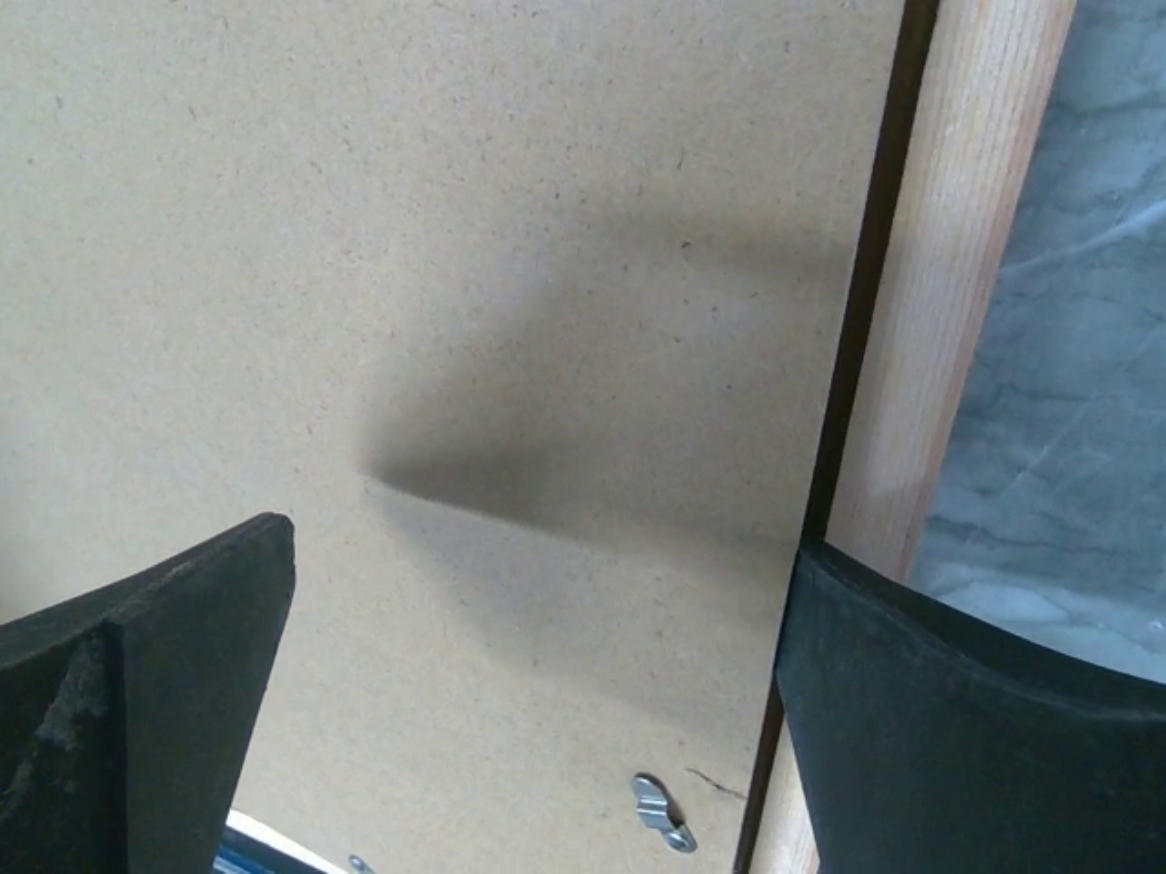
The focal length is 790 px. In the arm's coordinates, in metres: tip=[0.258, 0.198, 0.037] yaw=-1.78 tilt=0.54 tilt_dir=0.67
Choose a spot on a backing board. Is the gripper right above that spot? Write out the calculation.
Backing board: at (405, 239)
Where the gripper would land: (542, 507)
Error right in the picture: about -0.027 m
Error up in the picture: about 0.049 m
Picture right, in the arm's axes = (cos(yaw), sin(yaw)) = (cos(-1.78), sin(-1.78)) = (-0.208, -0.978)
Picture up, in the arm's axes = (-sin(yaw), cos(yaw)) = (0.978, -0.208)
Move = error right * picture right + error up * picture up = -0.027 * (-0.208, -0.978) + 0.049 * (0.978, -0.208) = (0.054, 0.016) m
New position = tip + move = (0.258, 0.198) + (0.054, 0.016) = (0.312, 0.214) m
Distance to move = sqrt(0.054^2 + 0.016^2) = 0.056 m
Lined up (within 0.02 m)? 0.056 >= 0.02, so no
